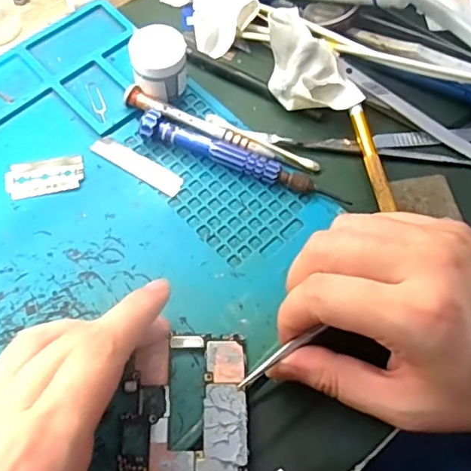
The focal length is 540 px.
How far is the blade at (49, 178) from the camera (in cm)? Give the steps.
Edge pixels: (4, 184), (84, 171)
Physical span across the view ≈ 4.6 cm
Apparent span = sqrt((84 - 4)^2 + (184 - 171)^2) = 81 px
Distance = focal length * physical span / apparent span = 540 * 4.6 / 81 = 30.7 cm
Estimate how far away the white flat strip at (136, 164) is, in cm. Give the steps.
Edge pixels: (97, 141), (180, 190)
Physical span across the view ≈ 5.6 cm
Apparent span = sqrt((180 - 97)^2 + (190 - 141)^2) = 96 px
Distance = focal length * physical span / apparent span = 540 * 5.6 / 96 = 31.5 cm
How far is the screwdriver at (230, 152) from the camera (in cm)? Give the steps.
Edge pixels: (138, 123), (350, 204)
Physical span across the view ≈ 12.8 cm
Apparent span = sqrt((350 - 138)^2 + (204 - 123)^2) = 227 px
Distance = focal length * physical span / apparent span = 540 * 12.8 / 227 = 30.4 cm
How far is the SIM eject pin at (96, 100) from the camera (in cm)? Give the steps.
Edge pixels: (89, 82), (104, 122)
Physical span across the view ≈ 2.6 cm
Apparent span = sqrt((104 - 89)^2 + (122 - 82)^2) = 43 px
Distance = focal length * physical span / apparent span = 540 * 2.6 / 43 = 32.7 cm
